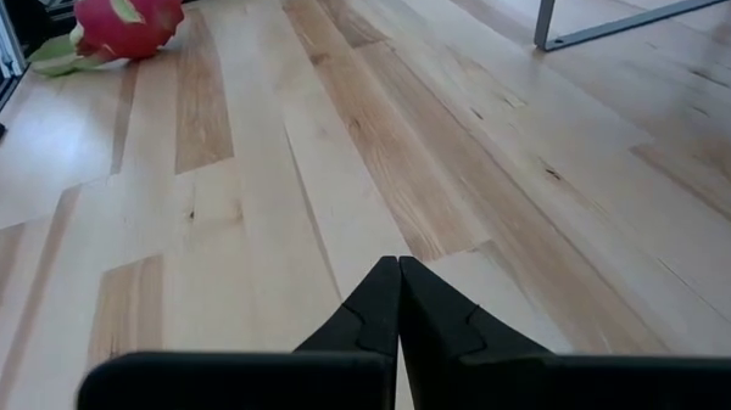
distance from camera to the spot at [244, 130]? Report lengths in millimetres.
Approximately 324 millimetres.
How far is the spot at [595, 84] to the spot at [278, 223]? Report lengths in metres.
Straight line: 0.258 metres.
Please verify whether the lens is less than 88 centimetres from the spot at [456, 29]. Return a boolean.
true
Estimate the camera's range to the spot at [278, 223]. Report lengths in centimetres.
Its depth is about 24.7 centimetres.
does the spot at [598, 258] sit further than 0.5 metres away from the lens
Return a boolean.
false
